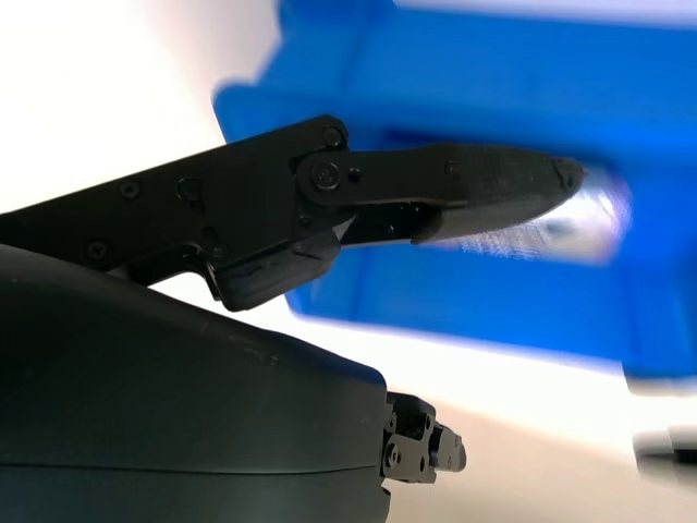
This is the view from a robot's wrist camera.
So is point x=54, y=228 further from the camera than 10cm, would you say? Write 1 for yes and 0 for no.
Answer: 0
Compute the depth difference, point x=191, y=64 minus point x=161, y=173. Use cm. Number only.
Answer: 13
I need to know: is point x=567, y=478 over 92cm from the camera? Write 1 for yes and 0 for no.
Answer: 0
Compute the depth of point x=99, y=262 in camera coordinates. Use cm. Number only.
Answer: 7
